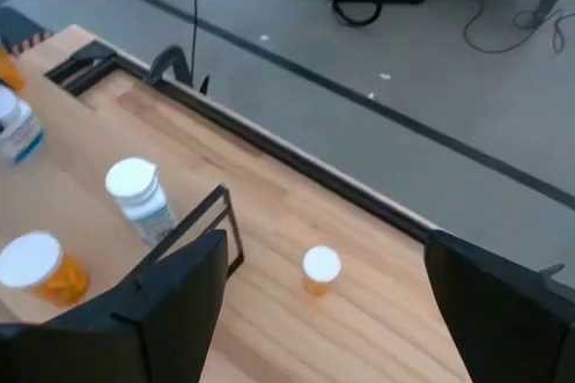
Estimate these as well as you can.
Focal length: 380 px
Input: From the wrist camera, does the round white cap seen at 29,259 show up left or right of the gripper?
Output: left
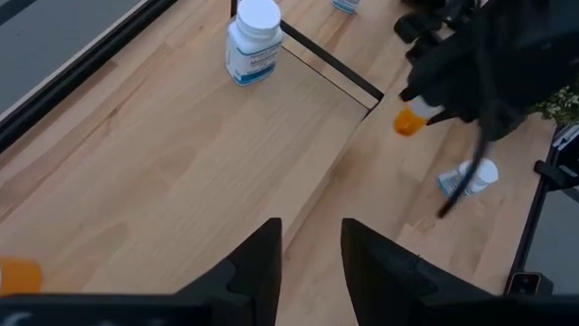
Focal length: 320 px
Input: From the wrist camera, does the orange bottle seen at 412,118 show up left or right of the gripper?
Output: right
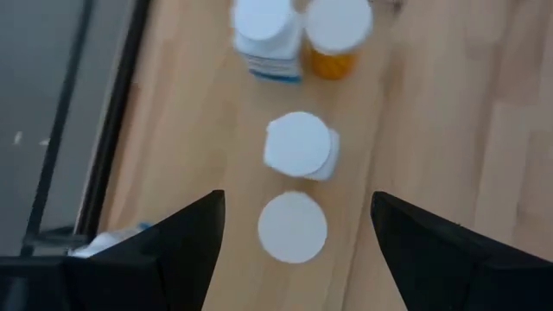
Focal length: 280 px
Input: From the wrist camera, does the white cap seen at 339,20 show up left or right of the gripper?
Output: right
